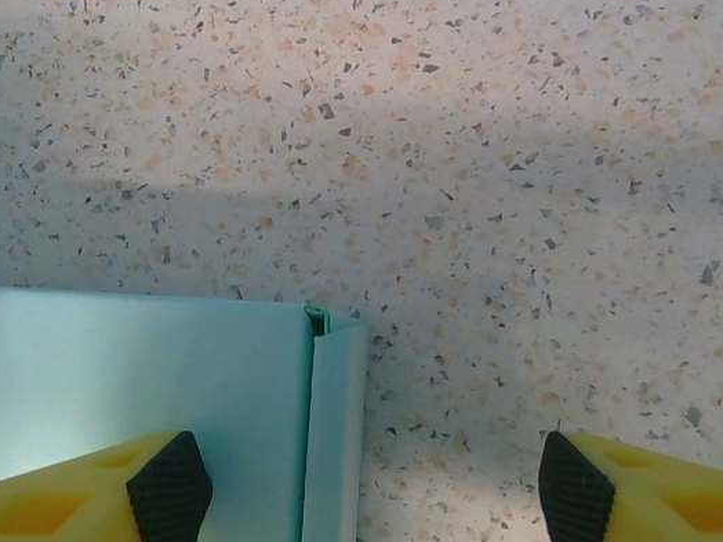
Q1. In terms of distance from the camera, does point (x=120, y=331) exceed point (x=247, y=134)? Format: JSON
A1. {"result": false}

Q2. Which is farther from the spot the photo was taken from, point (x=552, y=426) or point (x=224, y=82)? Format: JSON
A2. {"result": "point (x=224, y=82)"}

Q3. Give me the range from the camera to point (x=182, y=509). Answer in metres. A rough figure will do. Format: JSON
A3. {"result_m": 0.09}

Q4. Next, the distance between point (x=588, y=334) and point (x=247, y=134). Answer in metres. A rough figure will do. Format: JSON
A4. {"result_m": 0.10}

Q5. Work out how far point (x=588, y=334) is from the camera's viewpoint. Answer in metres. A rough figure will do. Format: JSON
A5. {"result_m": 0.12}

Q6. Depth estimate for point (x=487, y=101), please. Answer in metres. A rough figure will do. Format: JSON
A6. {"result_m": 0.13}

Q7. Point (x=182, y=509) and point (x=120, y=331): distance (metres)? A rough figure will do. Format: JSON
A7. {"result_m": 0.03}

